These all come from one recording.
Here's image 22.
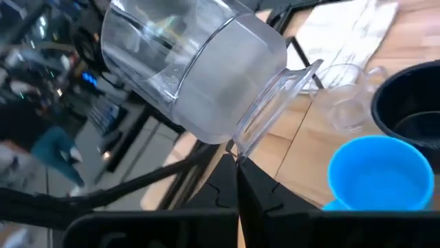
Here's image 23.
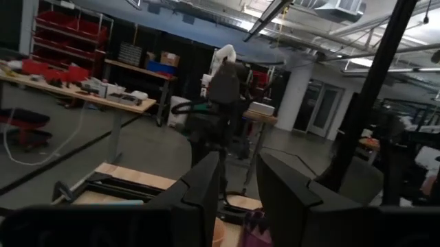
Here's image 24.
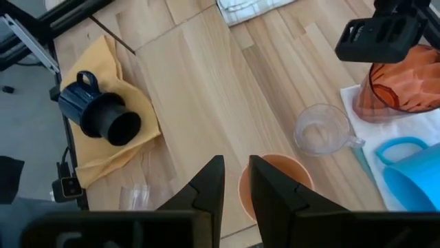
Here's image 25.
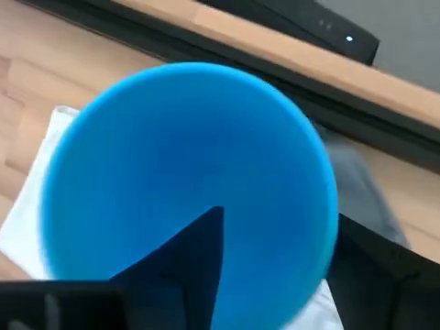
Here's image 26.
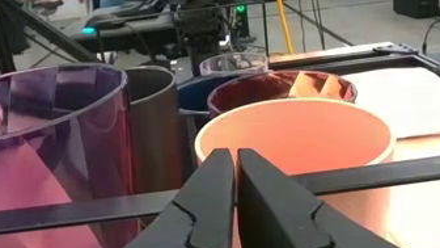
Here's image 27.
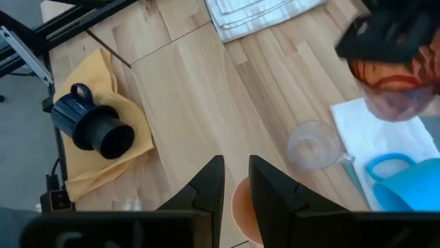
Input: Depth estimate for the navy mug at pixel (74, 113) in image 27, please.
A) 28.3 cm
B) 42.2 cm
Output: B) 42.2 cm
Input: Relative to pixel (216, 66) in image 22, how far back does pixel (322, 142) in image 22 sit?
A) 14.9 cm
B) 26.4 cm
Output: B) 26.4 cm
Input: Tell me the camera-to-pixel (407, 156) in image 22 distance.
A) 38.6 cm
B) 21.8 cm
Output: B) 21.8 cm
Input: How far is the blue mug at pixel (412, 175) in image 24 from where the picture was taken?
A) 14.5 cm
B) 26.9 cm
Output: B) 26.9 cm
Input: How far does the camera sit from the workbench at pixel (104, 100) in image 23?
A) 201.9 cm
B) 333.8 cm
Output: A) 201.9 cm
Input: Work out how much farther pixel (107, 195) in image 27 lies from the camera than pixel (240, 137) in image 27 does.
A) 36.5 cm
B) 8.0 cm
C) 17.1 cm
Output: B) 8.0 cm
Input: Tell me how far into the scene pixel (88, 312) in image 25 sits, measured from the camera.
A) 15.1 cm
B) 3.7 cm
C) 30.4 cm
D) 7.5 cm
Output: B) 3.7 cm
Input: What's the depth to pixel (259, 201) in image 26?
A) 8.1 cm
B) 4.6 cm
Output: A) 8.1 cm
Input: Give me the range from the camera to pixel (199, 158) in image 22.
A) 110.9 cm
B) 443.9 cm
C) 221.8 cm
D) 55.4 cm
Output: D) 55.4 cm
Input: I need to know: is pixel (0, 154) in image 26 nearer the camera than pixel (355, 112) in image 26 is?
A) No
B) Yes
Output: B) Yes
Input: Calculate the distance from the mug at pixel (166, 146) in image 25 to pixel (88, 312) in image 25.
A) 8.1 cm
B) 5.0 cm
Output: A) 8.1 cm
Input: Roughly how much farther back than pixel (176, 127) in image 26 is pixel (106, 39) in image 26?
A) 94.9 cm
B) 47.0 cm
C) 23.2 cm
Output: A) 94.9 cm
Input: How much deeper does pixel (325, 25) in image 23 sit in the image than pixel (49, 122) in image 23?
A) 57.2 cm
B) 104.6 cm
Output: B) 104.6 cm
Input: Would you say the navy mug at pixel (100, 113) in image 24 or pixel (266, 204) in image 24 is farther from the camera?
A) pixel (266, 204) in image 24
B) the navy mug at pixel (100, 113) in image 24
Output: B) the navy mug at pixel (100, 113) in image 24
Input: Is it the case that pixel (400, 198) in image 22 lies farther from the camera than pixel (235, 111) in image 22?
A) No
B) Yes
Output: B) Yes
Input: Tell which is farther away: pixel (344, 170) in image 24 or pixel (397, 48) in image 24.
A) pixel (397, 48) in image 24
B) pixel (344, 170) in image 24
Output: B) pixel (344, 170) in image 24
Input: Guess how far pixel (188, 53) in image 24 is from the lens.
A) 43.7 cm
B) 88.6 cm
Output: A) 43.7 cm
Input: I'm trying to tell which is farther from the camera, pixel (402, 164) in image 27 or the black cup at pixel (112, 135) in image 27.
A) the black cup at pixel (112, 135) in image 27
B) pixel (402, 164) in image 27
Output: A) the black cup at pixel (112, 135) in image 27
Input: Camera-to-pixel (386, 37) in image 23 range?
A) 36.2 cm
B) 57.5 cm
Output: B) 57.5 cm
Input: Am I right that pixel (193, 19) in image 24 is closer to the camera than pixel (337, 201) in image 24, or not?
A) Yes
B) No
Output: B) No
